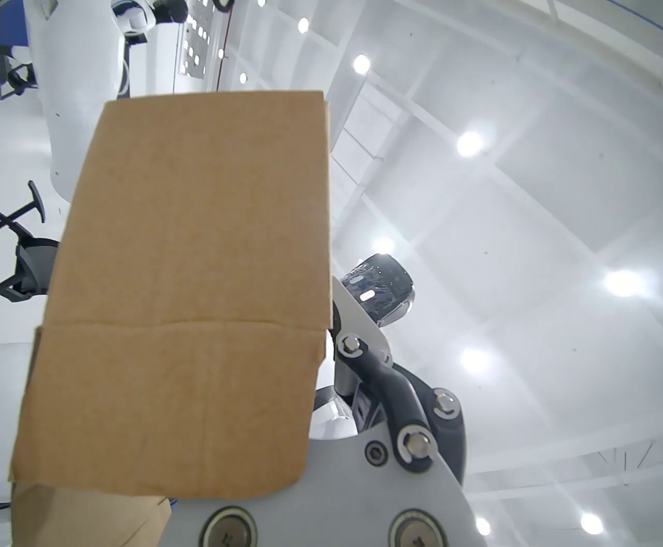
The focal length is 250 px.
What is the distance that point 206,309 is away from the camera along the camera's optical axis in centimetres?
6.0

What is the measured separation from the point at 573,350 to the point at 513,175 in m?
2.41

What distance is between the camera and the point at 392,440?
0.203ft

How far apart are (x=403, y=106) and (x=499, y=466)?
5.72 metres

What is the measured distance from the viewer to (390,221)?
4.37 m

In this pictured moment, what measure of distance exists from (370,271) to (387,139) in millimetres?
4400

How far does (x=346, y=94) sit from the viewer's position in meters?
4.43

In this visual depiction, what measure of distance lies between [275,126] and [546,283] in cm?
412.1

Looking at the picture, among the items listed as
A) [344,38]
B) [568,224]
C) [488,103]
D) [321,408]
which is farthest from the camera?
[344,38]

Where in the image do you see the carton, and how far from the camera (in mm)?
[190,289], 62 mm

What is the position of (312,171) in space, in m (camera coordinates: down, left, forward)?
(-0.033, 0.003, 0.075)

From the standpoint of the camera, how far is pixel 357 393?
0.281ft

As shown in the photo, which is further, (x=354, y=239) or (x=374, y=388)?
(x=354, y=239)

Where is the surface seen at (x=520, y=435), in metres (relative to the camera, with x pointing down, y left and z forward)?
(2.154, -2.744, 3.233)

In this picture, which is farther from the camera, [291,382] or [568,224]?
[568,224]

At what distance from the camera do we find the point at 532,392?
313.9cm

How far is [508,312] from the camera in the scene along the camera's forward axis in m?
3.30

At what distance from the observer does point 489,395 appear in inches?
136.49
